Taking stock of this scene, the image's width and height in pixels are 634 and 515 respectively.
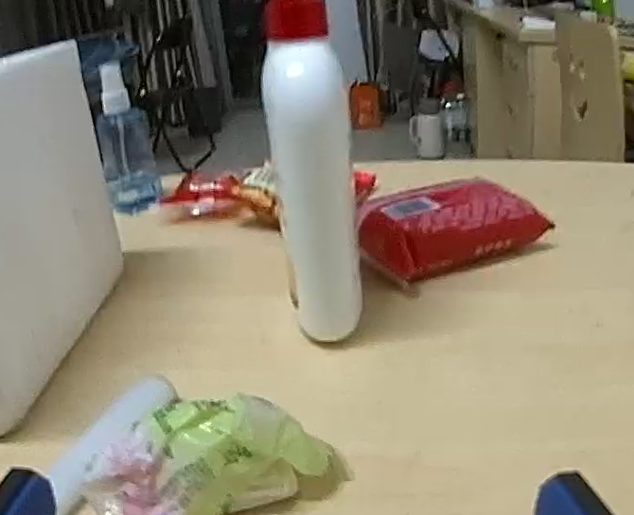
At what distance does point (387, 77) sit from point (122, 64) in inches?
62.22

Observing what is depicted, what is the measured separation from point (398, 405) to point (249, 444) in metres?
0.09

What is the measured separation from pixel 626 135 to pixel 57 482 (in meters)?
0.90

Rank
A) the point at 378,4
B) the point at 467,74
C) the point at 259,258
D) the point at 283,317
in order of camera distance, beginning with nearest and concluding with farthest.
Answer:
the point at 283,317, the point at 259,258, the point at 467,74, the point at 378,4

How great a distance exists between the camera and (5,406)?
241 millimetres

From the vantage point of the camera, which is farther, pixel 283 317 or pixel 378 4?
pixel 378 4

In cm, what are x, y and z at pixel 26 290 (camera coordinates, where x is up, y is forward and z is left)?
(-1.4, 26.4, 14.5)

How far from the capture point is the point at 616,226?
0.38 metres

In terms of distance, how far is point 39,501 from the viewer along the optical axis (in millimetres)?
96

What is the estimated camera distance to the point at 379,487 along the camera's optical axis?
209 millimetres

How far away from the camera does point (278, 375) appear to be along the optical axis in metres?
0.27

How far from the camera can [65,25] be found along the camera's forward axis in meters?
3.49

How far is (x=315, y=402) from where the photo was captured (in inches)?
10.04

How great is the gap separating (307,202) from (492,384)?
4.65 inches

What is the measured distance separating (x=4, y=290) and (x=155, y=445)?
0.12m

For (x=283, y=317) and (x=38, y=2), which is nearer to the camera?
(x=283, y=317)

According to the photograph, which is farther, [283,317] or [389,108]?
[389,108]

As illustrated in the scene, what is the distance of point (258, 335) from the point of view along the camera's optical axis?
0.998 feet

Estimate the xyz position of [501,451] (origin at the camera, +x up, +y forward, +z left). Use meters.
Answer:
(-0.078, 0.219, -0.076)

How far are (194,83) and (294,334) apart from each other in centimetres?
320.7

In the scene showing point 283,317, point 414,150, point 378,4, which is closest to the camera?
point 283,317

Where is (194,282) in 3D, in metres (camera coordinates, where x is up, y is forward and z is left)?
(-0.015, 0.361, 0.077)

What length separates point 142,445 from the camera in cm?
18.9
